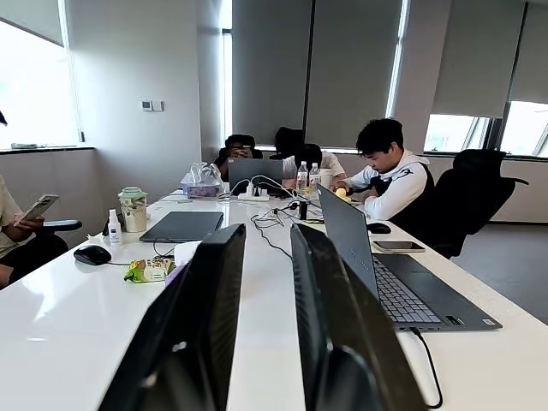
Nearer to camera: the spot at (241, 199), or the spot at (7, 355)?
the spot at (7, 355)

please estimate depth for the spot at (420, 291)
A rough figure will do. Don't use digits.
sixty centimetres

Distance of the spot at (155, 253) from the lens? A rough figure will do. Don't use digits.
seventy-eight centimetres

